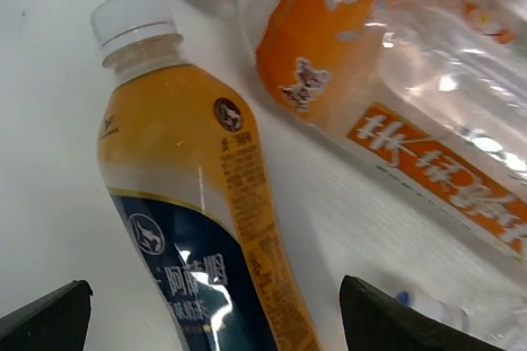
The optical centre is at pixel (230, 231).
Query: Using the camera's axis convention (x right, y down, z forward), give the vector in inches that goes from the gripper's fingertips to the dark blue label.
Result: (-0.3, -0.4, 0.4)
